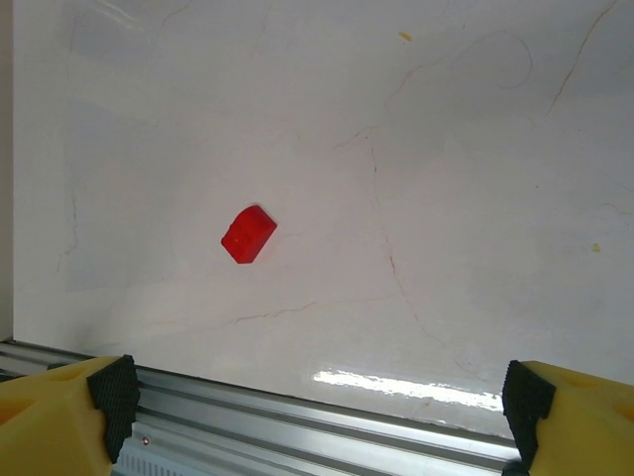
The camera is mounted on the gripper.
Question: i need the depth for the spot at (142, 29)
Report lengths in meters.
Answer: 0.475 m

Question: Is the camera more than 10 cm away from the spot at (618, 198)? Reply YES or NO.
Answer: YES

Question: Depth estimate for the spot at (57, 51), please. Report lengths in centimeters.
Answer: 58.5 cm

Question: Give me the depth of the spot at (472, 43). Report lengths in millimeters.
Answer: 273 mm

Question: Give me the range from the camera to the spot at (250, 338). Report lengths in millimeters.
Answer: 376 mm

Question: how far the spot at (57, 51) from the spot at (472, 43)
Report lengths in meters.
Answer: 0.608 m

